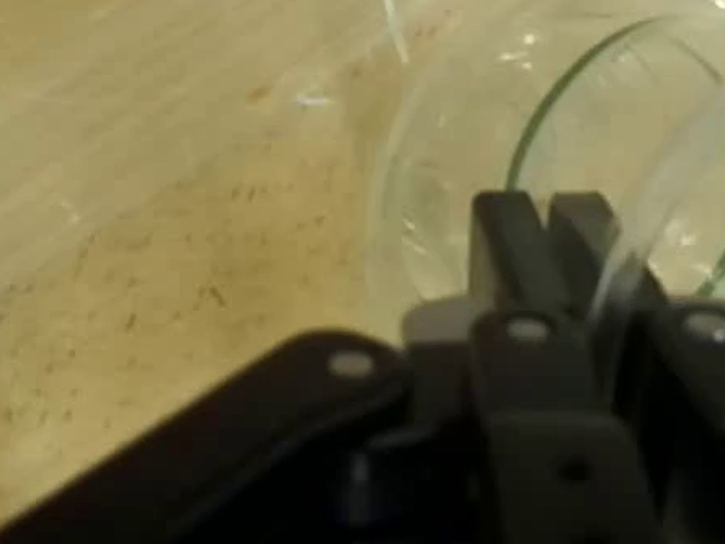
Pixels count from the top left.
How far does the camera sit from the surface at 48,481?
27.8 cm
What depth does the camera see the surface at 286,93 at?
26.9 cm
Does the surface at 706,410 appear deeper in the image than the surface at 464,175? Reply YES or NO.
NO
